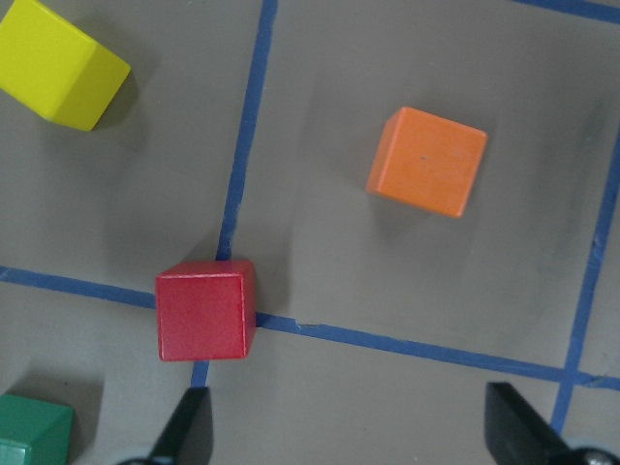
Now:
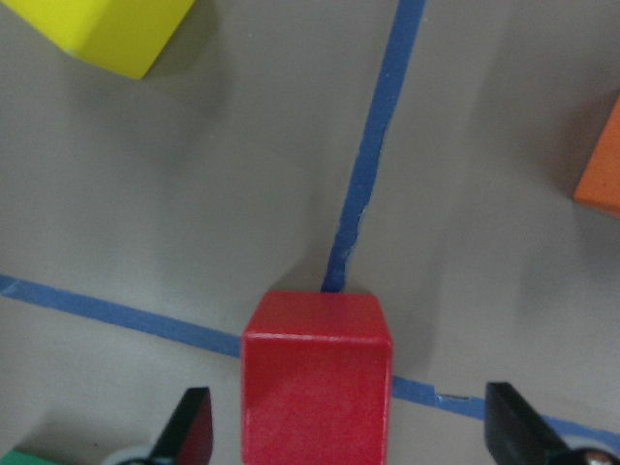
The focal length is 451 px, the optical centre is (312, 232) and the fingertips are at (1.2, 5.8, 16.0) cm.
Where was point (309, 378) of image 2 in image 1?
[197, 301]
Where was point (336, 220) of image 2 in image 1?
[222, 213]
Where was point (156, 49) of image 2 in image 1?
[99, 112]
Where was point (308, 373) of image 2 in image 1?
[196, 298]
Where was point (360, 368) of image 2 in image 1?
[227, 292]
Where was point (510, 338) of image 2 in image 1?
[338, 282]
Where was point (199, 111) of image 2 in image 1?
[128, 149]
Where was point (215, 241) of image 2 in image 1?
[143, 232]
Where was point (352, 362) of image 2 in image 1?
[221, 289]
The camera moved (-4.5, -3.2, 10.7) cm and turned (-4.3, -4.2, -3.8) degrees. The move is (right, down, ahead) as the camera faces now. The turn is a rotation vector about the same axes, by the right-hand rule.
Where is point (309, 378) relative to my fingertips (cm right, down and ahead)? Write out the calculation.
Same point in image 1: (197, 301)
Lens distortion: small
Without the rotation = (197, 301) rotated by (4.3, 4.2, 3.8) degrees = (229, 259)
Parallax in y = 259 - 378 = -119 px
Pixels from centre = 259 - 232 = 27 px
Depth = (focal length · move down - pixels from centre · move ahead) / parallax = (451 · (-3.2) - 27 · 10.7) / (-119) = (-1443.2 - 288.9) / (-119) = -1732.1 / (-119) = 14.6 cm
Right of the camera = (x - centre x) · depth / focal length = (309 - 312) · 14.6 / 451 = -0.1 cm
Down from the camera = (y - centre y) · depth / focal length = (378 - 232) · 14.6 / 451 = 4.7 cm
Offset = (right, down, depth) - fingertips = (-0.1, 4.7, 14.6) - (1.2, 5.8, 16.0) = (-1.3, -1.1, -1.4) cm
Would the fingertips close on that exact spot? maybe
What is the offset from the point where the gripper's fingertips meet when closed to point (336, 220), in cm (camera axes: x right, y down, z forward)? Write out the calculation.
Same point in image 1: (222, 213)
Lens distortion: small
Without the rotation = (222, 213) rotated by (4.3, 4.2, 3.8) degrees = (258, 175)
Parallax in x = 258 - 336 = -78 px
Pixels from centre = 258 - 312 = -54 px
Depth = (focal length · move right - pixels from centre · move ahead) / parallax = (451 · (-4.5) - (-54) · 10.7) / (-78) = (-2029.5 - (-577.8)) / (-78) = -1451.7 / (-78) = 18.6 cm
Right of the camera = (x - centre x) · depth / focal length = (336 - 312) · 18.6 / 451 = 1.0 cm
Down from the camera = (y - centre y) · depth / focal length = (220 - 232) · 18.6 / 451 = -0.5 cm
Offset = (right, down, depth) - fingertips = (1.0, -0.5, 18.6) - (1.2, 5.8, 16.0) = (-0.2, -6.3, 2.6) cm
Would the fingertips close on that exact spot? no
